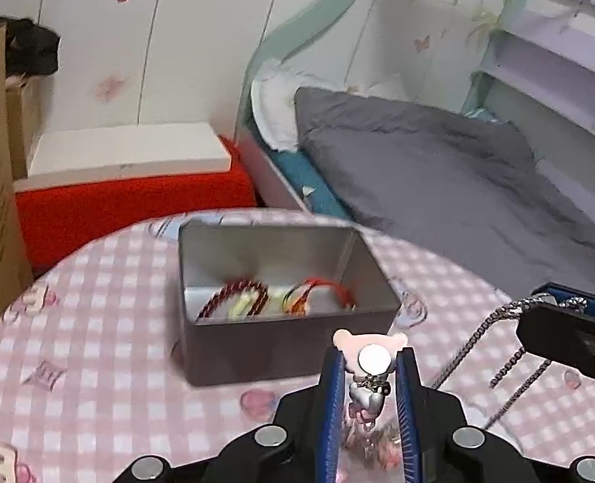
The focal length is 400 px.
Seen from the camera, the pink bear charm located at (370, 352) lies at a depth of 12 cm.
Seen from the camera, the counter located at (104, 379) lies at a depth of 24 cm.
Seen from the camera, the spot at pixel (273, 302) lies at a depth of 32 cm.
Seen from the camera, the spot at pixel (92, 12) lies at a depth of 100 cm.
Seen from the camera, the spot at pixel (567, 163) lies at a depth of 143 cm.
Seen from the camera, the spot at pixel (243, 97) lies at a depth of 141 cm.
